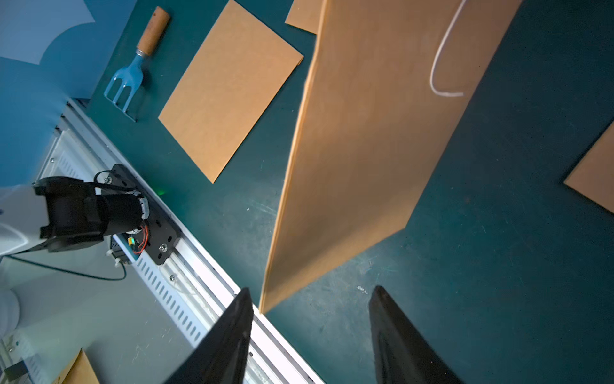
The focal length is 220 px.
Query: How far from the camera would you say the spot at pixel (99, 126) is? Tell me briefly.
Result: The spot at pixel (99, 126) has a depth from the camera of 45.3cm.
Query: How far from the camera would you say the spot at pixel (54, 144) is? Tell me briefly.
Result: The spot at pixel (54, 144) has a depth from the camera of 49.7cm.
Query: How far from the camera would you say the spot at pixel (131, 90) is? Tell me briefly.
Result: The spot at pixel (131, 90) has a depth from the camera of 39.7cm.
